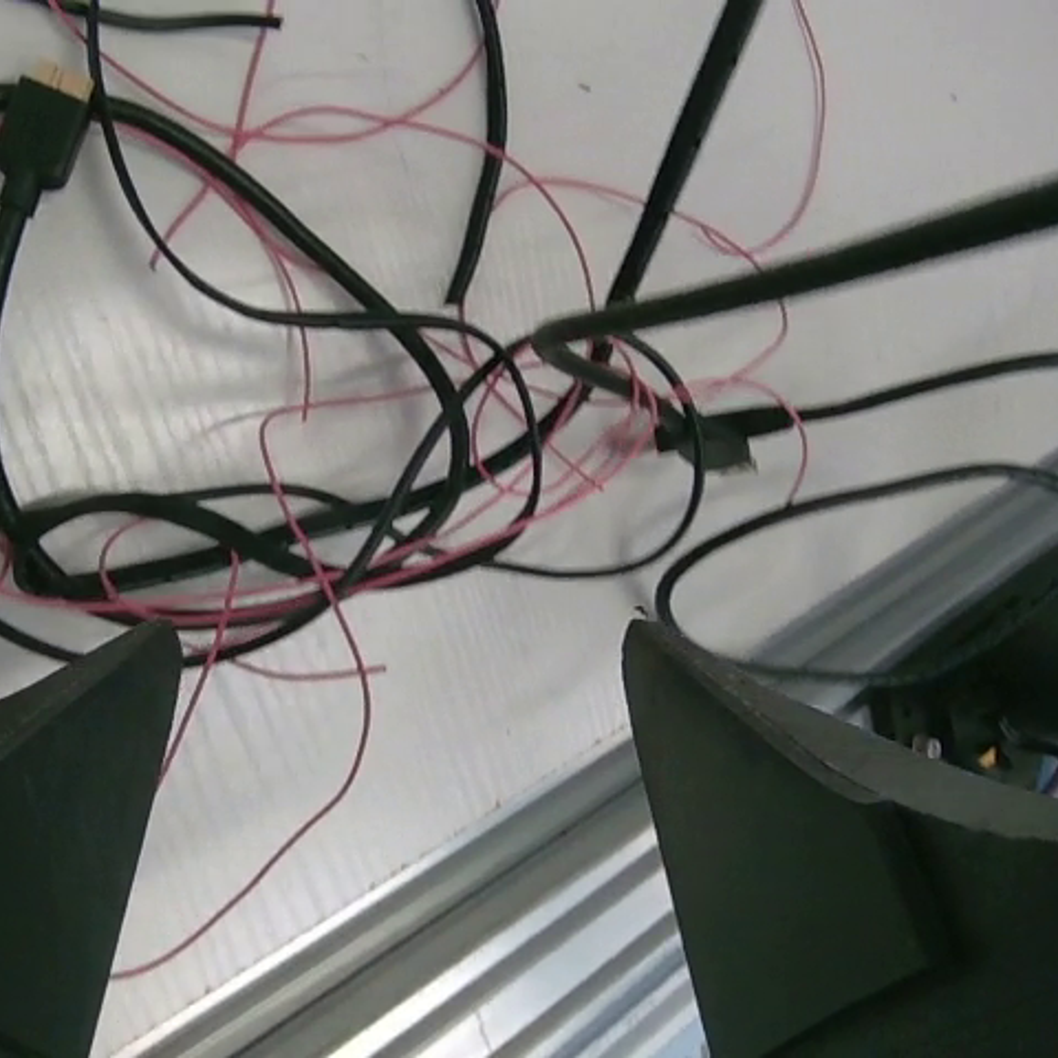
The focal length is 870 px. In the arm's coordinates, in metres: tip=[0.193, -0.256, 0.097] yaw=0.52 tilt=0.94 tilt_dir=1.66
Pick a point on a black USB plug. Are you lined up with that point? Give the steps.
Black USB plug: pixel (51, 100)
Going straight down, the gripper lands at: (232, 590)
Error right in the picture: about -0.045 m
Error up in the picture: about 0.109 m
Picture right, in the arm's axes = (cos(yaw), sin(yaw)) = (cos(0.52), sin(0.52)) = (0.868, 0.497)
Picture up, in the arm's axes = (-sin(yaw), cos(yaw)) = (-0.497, 0.868)
Move = error right * picture right + error up * picture up = -0.045 * (0.868, 0.497) + 0.109 * (-0.497, 0.868) = (-0.093, 0.072) m
Target = tip + move = (0.193, -0.256) + (-0.093, 0.072) = (0.100, -0.184) m
Distance to move = sqrt((-0.093)^2 + 0.072^2) = 0.118 m
Lined up (within 0.02 m)? 0.118 >= 0.02, so no
